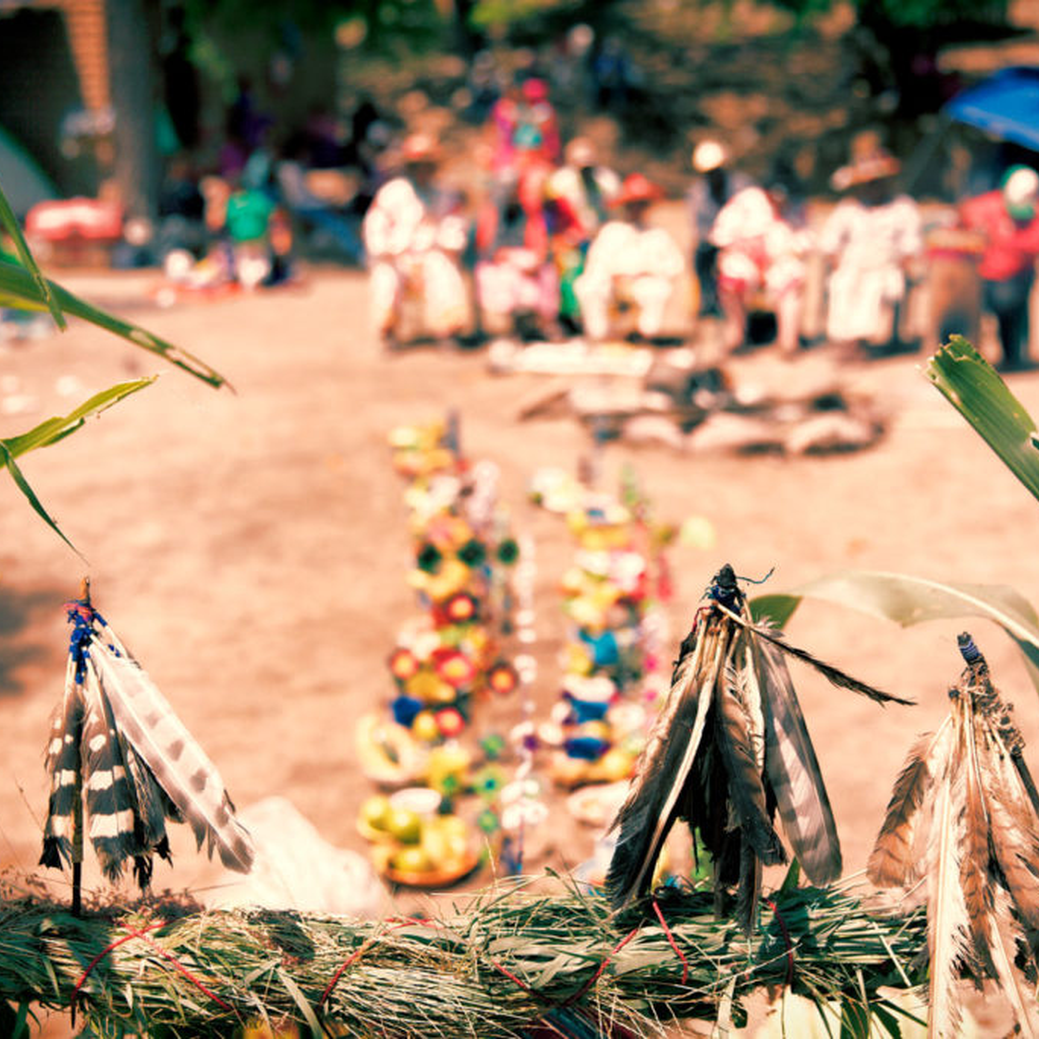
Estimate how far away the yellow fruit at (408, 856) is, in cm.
387.9
